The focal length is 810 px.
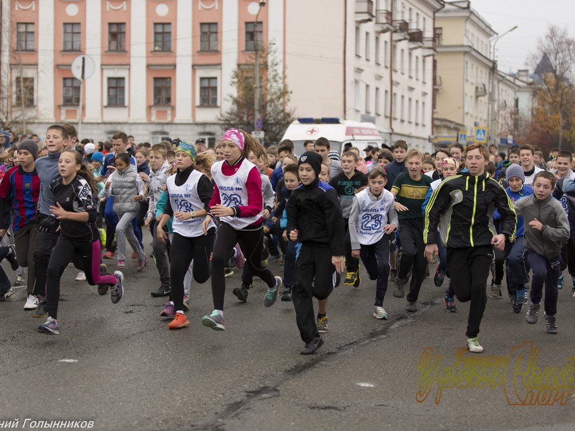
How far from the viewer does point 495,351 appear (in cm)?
734

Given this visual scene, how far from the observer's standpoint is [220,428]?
5.10 metres

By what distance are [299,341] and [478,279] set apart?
5.75 feet

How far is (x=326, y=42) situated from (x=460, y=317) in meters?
40.0

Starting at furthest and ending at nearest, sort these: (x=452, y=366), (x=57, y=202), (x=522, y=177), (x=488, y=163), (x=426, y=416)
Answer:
(x=488, y=163), (x=522, y=177), (x=57, y=202), (x=452, y=366), (x=426, y=416)

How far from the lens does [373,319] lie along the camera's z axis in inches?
347

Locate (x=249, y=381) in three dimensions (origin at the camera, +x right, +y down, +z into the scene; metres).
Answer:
(-0.29, 1.27, 6.22)

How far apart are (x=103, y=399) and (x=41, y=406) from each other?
16.2 inches

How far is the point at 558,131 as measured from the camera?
205ft

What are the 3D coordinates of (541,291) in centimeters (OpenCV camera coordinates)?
(265, 79, 845)

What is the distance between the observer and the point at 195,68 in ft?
153

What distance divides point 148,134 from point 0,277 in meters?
37.6

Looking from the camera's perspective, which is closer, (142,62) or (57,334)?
(57,334)

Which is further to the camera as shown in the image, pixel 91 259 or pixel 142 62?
pixel 142 62

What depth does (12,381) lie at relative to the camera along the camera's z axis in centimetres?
612

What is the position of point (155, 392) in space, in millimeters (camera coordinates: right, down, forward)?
(-950, 1277, 5853)

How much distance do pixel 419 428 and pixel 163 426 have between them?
5.30ft

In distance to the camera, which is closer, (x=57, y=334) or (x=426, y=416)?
(x=426, y=416)

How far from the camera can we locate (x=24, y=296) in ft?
32.9

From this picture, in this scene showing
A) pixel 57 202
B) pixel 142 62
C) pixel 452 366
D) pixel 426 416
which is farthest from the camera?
pixel 142 62

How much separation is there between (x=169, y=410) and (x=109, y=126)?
43.0 meters

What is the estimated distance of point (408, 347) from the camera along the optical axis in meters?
7.45

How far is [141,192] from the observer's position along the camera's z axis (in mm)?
12803
